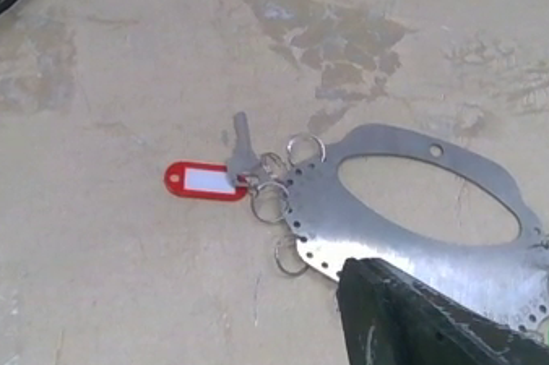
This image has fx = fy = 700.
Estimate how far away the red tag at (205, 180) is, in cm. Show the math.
Actual span ≈ 4.0 cm
Endpoints: (164, 177), (232, 183)
Span in pixels = √((232 - 164)² + (183 - 177)²) = 68 px
Depth = focal length · actual span / span in pixels = 700 · 4.0 / 68 = 41.2 cm
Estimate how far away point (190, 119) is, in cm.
42.9
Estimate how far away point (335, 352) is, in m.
0.368
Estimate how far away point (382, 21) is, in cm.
48.1
